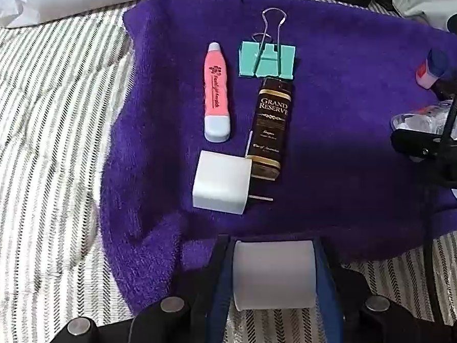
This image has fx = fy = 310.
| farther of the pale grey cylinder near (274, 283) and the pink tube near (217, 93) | the pink tube |
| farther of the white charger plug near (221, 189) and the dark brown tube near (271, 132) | the dark brown tube |
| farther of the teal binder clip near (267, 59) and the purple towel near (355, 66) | the purple towel |
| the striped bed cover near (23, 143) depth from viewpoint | 17.1 centimeters |
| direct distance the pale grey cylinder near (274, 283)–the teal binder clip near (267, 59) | 17.4 centimeters |
